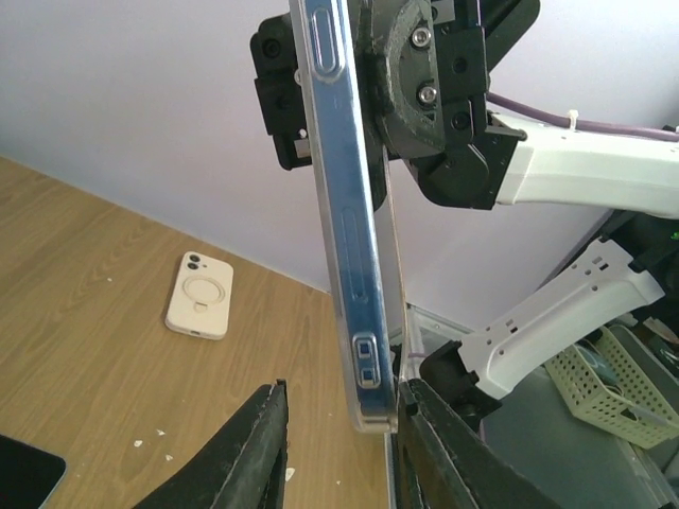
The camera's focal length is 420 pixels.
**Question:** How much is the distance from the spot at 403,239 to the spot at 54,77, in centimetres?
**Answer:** That's roughly 59.8 centimeters.

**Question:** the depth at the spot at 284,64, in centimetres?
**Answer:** Close to 17.9 centimeters.

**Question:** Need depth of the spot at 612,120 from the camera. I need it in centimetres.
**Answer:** Close to 61.5 centimeters.

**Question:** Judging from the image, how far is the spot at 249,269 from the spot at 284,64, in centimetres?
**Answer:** I'd say 51.7 centimeters.

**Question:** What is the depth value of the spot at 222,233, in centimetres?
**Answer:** Maybe 74.1 centimeters.

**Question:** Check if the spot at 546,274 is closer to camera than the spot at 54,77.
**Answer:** no

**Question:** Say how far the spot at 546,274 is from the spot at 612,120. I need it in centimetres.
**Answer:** About 28.0 centimeters.

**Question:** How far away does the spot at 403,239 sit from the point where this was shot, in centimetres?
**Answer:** Depth: 73.5 centimeters.

